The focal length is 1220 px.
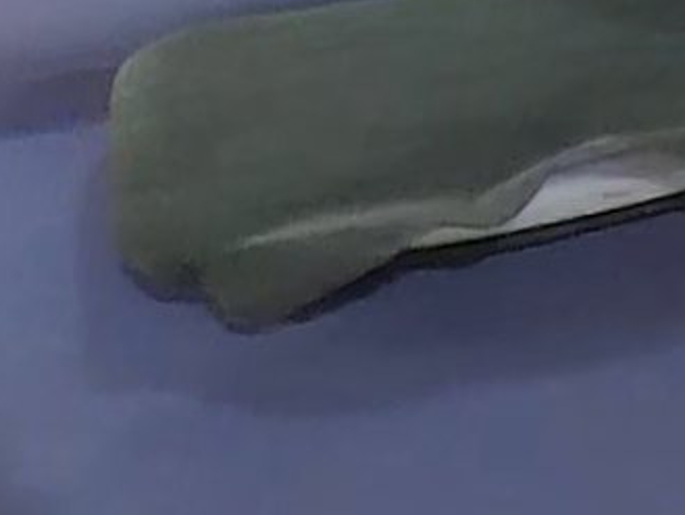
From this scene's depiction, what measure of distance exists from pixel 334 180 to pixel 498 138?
91mm

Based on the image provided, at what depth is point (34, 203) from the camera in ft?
2.452

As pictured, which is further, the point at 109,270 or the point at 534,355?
the point at 109,270

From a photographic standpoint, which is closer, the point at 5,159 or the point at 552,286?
the point at 552,286

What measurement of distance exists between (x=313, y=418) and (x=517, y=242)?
5.74 inches

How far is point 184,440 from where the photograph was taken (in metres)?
0.635

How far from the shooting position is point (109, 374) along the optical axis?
0.671m

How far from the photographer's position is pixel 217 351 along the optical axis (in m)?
0.659

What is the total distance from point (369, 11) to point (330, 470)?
0.296 metres

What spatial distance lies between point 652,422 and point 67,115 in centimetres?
40.2

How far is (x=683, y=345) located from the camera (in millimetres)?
596

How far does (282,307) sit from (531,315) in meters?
0.131

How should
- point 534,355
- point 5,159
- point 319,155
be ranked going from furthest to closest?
point 5,159 → point 319,155 → point 534,355

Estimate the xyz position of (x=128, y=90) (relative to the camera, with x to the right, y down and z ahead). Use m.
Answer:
(-0.126, -0.098, 0.730)

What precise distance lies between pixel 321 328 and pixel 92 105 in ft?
0.711

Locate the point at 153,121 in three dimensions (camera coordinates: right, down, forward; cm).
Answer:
(-10.9, -7.8, 71.4)

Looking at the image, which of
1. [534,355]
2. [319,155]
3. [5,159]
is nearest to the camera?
[534,355]

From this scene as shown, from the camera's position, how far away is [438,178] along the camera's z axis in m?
0.647

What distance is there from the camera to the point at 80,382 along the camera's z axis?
0.675 m

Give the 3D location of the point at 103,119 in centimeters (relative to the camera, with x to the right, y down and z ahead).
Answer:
(-14.3, -8.2, 74.7)

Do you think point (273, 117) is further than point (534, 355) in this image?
Yes

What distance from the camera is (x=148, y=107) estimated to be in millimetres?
720

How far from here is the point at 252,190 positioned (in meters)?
0.667
